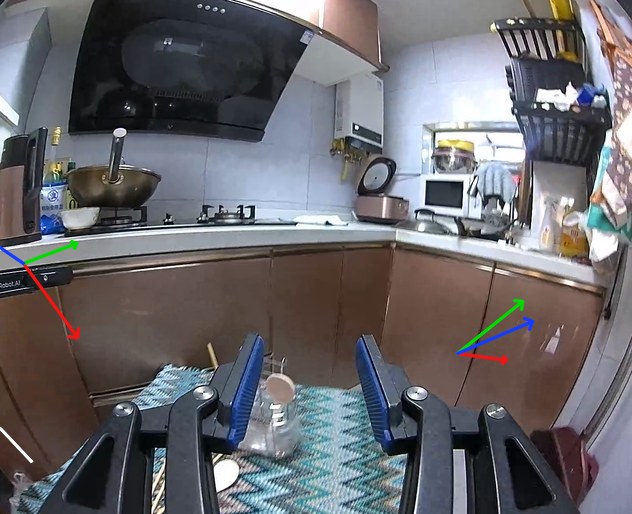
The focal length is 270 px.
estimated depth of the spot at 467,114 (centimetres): 130.2
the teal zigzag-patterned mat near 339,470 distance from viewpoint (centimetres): 34.1
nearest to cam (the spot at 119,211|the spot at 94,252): spot at 94,252
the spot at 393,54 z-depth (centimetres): 157.5
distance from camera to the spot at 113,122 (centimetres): 73.6
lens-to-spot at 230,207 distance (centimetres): 122.6
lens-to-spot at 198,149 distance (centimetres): 107.0
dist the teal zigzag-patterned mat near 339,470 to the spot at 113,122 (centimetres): 125.2
